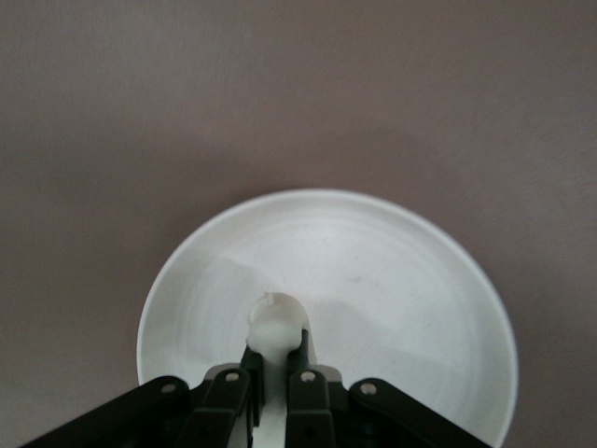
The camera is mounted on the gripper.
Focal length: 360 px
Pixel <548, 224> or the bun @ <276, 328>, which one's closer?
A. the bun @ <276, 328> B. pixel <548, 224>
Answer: A
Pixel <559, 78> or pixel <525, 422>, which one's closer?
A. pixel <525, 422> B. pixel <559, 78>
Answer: B
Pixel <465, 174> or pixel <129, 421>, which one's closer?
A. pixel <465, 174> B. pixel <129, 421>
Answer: B
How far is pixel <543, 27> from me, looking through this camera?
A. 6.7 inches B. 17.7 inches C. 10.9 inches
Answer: A
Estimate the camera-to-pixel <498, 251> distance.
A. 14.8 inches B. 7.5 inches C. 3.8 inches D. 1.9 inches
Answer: B
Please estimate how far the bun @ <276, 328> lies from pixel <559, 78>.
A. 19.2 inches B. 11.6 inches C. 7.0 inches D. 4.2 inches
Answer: C
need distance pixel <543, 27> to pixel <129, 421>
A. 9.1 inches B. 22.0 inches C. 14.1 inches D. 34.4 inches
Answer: A
